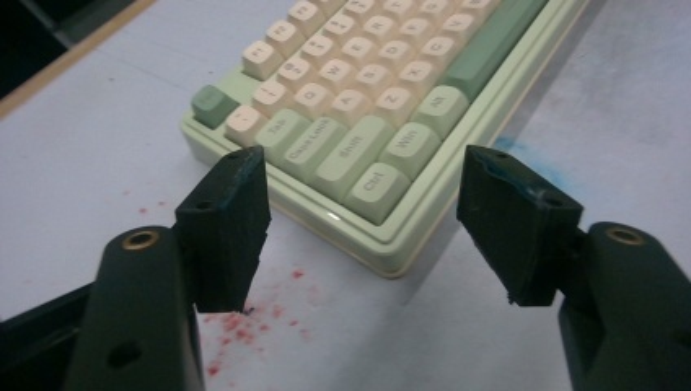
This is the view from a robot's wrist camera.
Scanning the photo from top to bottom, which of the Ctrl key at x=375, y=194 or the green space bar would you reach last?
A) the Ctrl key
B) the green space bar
A)
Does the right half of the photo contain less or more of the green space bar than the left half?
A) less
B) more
B)
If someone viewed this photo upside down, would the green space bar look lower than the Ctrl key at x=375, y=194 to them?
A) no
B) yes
B)
